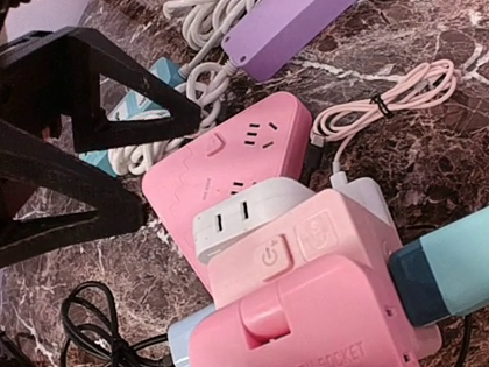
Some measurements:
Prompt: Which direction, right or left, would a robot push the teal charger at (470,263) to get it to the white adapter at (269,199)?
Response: left

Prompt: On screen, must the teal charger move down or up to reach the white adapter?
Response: up

